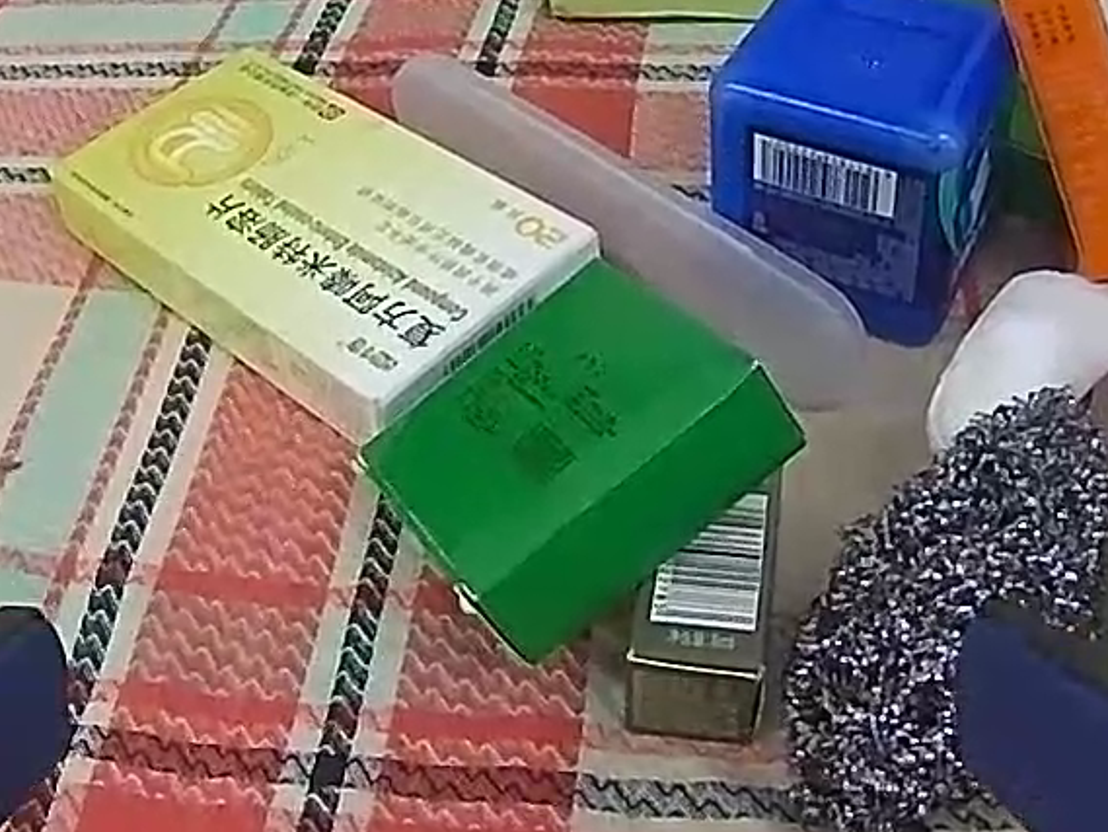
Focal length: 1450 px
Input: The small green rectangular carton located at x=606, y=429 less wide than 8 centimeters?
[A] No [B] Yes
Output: [B] Yes
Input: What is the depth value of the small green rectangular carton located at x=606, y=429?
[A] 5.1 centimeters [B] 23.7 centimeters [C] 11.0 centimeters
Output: [B] 23.7 centimeters
